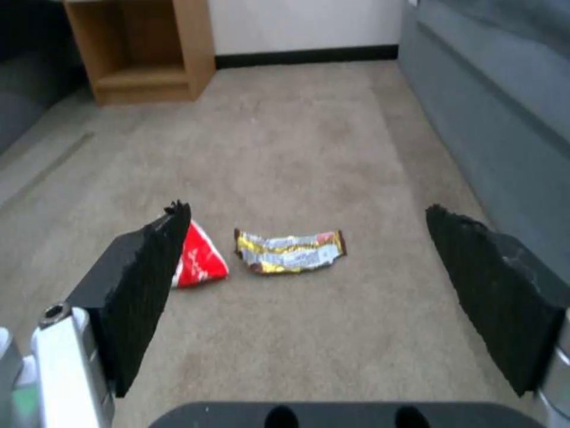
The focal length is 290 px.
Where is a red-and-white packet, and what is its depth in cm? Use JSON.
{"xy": [199, 258], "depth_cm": 49.7}
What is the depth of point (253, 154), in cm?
78.4
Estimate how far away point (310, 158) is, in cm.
75.4
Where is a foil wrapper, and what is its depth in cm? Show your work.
Position in the image: (290, 252)
Endpoints: (236, 251), (345, 252)
Apparent size = √((345 - 236)² + (252 - 251)²) = 109 px
Actual size ≈ 19.3 cm
Depth = focal length · actual size / apparent size = 290 · 19.3 / 109 = 51.3 cm
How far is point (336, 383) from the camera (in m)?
0.372
